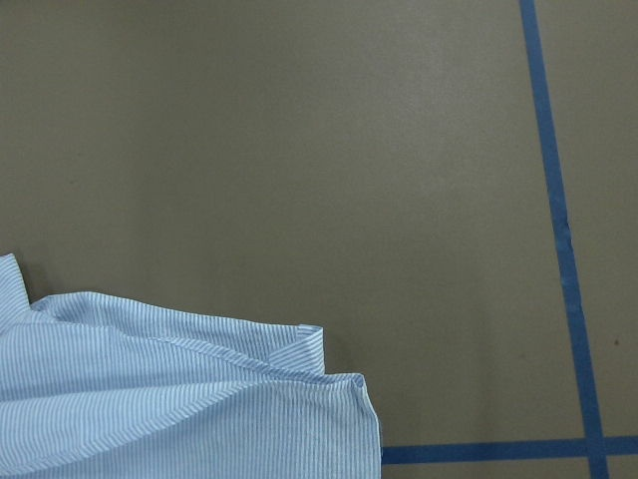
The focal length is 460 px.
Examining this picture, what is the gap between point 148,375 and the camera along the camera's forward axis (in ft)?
0.942

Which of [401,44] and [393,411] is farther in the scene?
[401,44]

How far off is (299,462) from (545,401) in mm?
147

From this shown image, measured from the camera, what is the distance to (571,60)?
12.06 inches

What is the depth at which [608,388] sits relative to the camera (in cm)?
26.5

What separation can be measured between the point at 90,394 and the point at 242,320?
0.347 feet

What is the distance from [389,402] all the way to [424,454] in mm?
34

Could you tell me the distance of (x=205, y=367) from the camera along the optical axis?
0.286 meters

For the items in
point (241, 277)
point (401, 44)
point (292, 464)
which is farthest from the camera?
point (401, 44)

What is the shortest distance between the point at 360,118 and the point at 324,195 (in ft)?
0.193

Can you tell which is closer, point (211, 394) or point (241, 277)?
point (211, 394)

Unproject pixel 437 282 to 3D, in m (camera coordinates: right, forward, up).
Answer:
(0.072, 0.286, -0.028)

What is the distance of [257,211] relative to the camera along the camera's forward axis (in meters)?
0.305

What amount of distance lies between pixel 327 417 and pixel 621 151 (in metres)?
0.246

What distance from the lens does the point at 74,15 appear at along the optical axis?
1.151 ft

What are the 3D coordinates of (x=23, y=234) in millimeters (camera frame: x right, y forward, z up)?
(-205, 318, 3)

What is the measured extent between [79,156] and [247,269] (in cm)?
14.9

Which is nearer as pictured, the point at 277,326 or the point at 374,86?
the point at 277,326

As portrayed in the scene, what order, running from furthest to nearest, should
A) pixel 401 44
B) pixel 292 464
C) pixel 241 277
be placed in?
pixel 401 44
pixel 241 277
pixel 292 464

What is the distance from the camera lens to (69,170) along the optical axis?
1.065 ft

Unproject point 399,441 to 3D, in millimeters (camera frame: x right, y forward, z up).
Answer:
(46, 270, -119)

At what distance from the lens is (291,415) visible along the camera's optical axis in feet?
0.883

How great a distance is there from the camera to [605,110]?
297 mm
